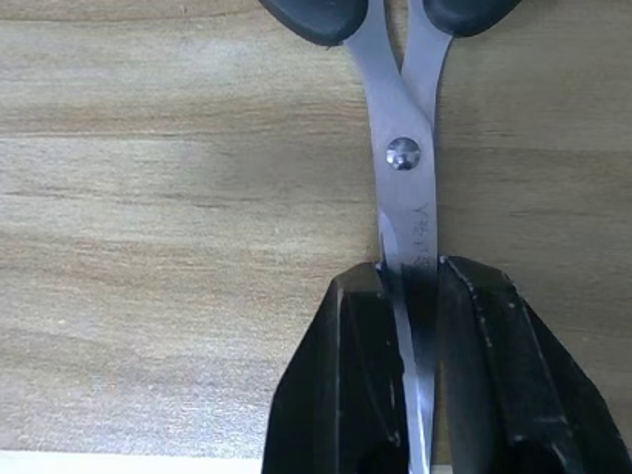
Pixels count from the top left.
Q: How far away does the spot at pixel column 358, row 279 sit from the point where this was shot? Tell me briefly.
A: That's 90 millimeters.
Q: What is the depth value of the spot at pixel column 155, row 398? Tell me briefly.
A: Somewhere near 118 millimeters.
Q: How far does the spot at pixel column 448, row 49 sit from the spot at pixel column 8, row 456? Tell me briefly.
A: That's roughly 115 millimeters.
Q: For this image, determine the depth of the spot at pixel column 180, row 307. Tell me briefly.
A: Maybe 117 millimeters.
